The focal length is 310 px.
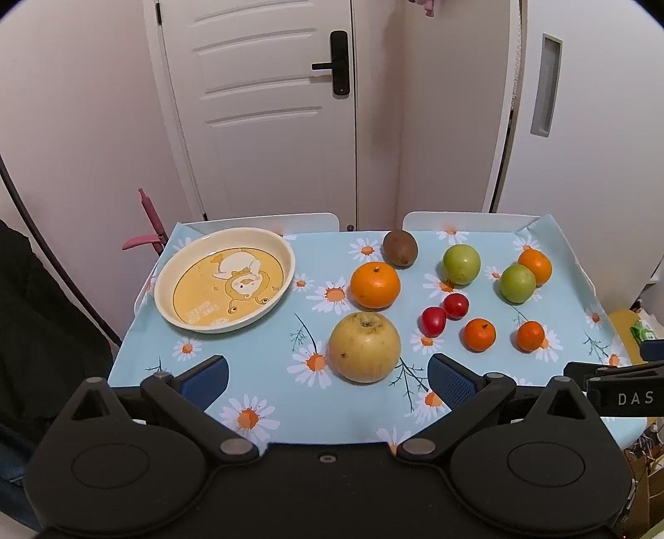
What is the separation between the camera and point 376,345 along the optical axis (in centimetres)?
28.4

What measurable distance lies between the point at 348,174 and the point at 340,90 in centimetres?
39.3

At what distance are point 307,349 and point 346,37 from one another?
1.14m

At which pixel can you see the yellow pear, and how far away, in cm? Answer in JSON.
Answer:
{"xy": [364, 347], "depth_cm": 28.4}

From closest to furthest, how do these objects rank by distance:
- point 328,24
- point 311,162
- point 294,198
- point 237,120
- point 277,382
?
1. point 277,382
2. point 328,24
3. point 237,120
4. point 311,162
5. point 294,198

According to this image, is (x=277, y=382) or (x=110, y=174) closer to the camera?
(x=277, y=382)

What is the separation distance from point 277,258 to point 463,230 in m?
0.32

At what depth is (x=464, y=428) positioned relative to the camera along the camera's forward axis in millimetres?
66

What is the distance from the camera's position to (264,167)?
50.79 inches

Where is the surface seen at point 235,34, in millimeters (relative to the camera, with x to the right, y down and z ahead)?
(-365, -983, 857)

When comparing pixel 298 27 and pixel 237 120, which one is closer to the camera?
pixel 298 27

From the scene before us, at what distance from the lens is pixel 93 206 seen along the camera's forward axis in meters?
0.74

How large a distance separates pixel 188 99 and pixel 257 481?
1.42m

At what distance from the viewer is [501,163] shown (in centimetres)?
49.4

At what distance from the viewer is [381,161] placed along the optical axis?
4.175ft

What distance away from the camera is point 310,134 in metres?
1.19

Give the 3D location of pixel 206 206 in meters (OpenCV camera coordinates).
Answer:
(-0.612, -0.407, 1.424)

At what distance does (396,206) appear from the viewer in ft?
4.71
